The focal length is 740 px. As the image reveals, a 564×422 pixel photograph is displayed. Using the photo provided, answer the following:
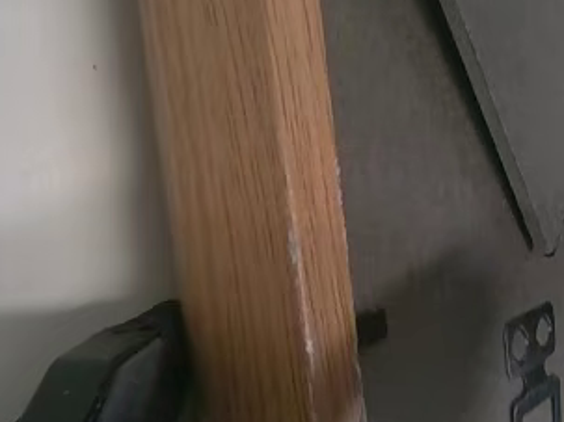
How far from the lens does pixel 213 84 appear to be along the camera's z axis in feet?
0.288

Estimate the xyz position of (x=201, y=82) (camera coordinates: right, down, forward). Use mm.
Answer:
(-9, -15, 89)

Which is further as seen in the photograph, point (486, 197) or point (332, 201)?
point (486, 197)

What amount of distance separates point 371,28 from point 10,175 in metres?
0.050

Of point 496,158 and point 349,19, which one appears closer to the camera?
point 349,19

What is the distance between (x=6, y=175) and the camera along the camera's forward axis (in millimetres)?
92

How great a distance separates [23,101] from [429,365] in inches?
2.57

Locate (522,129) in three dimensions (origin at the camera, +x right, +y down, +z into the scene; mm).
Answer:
(43, -15, 128)

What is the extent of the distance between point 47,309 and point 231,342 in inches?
0.97

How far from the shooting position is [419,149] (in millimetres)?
106

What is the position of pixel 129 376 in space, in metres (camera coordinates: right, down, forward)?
(-0.016, 0.018, 0.077)

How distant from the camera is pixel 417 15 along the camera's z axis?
4.21 inches

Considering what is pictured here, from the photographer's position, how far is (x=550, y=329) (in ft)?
0.453

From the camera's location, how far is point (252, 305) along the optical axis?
0.286ft

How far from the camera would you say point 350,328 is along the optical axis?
0.293 ft

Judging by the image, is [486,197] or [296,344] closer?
[296,344]

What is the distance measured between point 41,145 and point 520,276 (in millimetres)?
83

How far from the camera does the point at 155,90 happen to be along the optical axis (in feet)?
0.311

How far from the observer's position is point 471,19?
0.375ft

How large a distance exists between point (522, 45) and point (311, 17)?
0.055 meters
